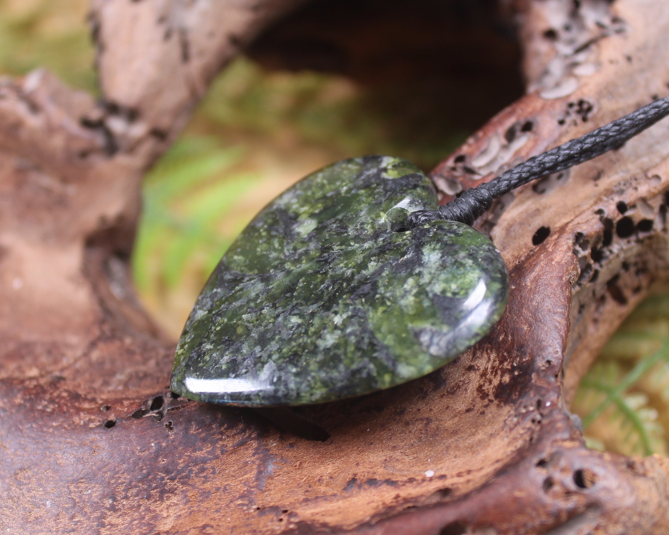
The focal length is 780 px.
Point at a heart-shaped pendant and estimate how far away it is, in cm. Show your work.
Pixel: (340, 292)
Endpoints: (174, 364), (484, 236)
Size in the image = √((484 − 174)² + (364 − 236)²) = 335 px
Actual size ≈ 3.9 cm
Distance = focal length × actual size ÷ size in the image = 780 × 3.9 ÷ 335 = 9.1 cm
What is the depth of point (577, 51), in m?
0.118
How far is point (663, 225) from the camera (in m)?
0.108
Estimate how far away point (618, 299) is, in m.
0.114
